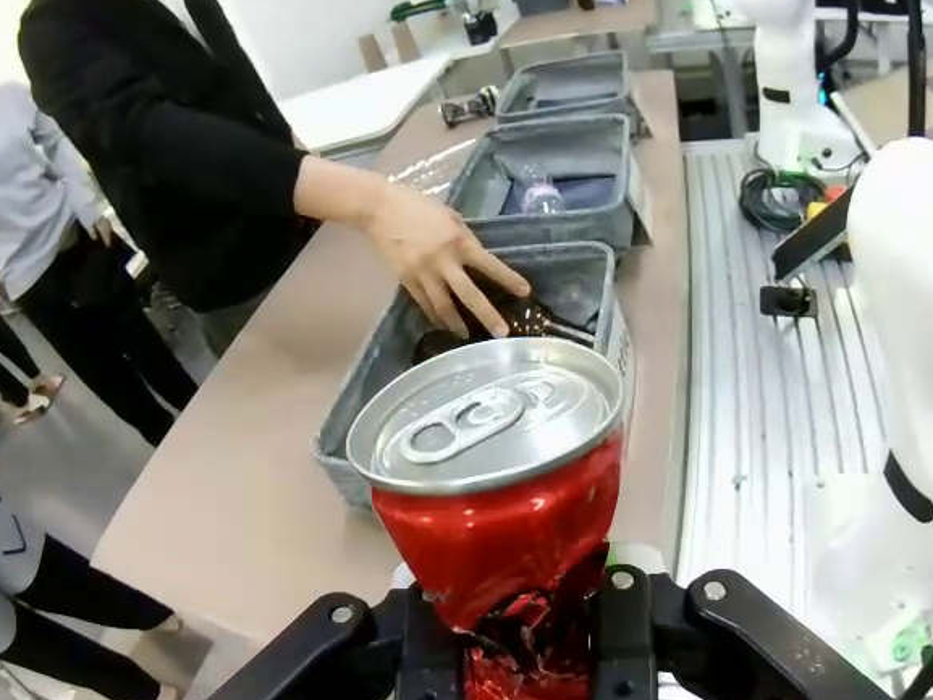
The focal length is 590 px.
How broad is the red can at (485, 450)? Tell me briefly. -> The red can at (485, 450): about 4.4 centimeters.
